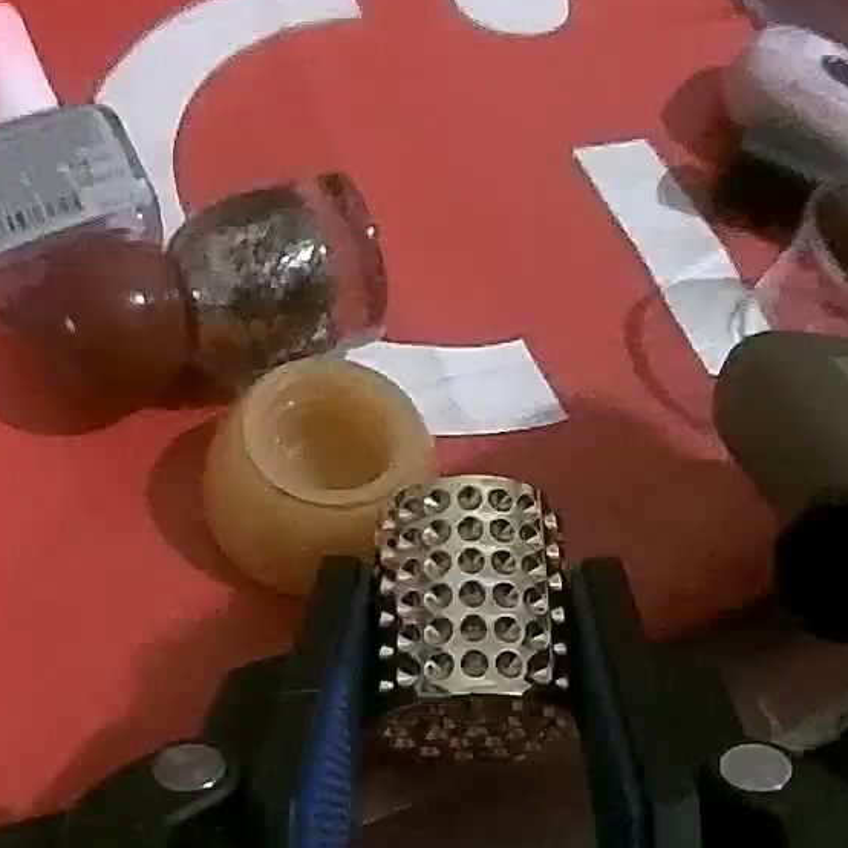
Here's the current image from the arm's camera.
1. need distance the studded gold cylinder at (x=469, y=614) to the orange pot at (x=316, y=476)
Report lengths in millimeters. No need to be exact. Just the number.
37
